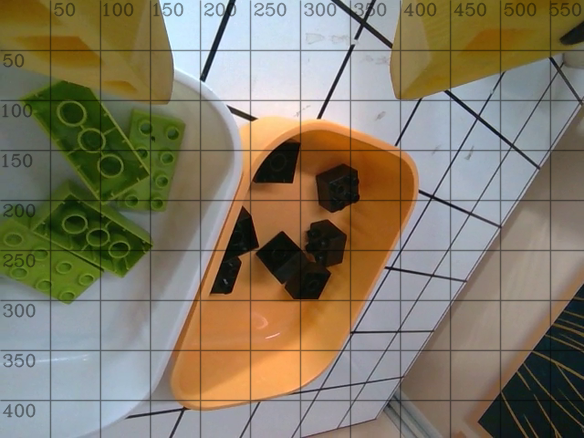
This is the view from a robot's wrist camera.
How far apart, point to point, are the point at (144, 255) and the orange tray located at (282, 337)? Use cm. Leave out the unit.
17.9

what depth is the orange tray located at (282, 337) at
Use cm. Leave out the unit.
37.6

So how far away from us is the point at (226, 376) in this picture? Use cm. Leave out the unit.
31.8

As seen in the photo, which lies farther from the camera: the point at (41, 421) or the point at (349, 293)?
point at (349, 293)

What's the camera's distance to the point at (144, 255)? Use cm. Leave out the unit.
26.3

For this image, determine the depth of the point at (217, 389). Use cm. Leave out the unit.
30.2

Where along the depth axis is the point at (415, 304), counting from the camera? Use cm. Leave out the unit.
52.2

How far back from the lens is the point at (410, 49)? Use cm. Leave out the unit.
8.0

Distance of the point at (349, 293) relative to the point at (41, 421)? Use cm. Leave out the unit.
24.9

